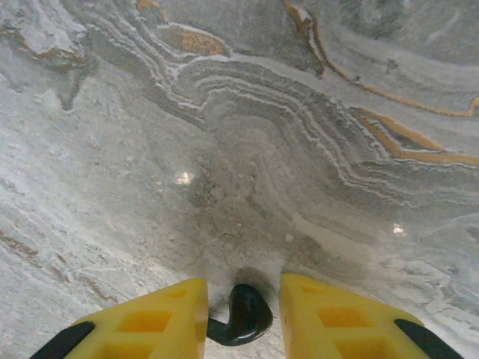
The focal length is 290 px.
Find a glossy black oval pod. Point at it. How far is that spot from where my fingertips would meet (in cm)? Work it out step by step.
Where the fingertips would meet: pixel (244, 290), depth ≈ 9.4 cm
Glossy black oval pod: pixel (250, 321), depth ≈ 9.1 cm
Ahead = object depth − fingertip depth = 9.1 − 9.4 = -0.3 cm
Right of the fingertips ≈ 0.2 cm
Down from the fingertips ≈ 0.9 cm
Total distance = √(ahead² + right² + down²) = √((-0.3)² + 0.2² + 0.9²) = 1.0 cm
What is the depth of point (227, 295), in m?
0.101
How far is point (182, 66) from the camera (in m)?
0.070
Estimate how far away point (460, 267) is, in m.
0.077
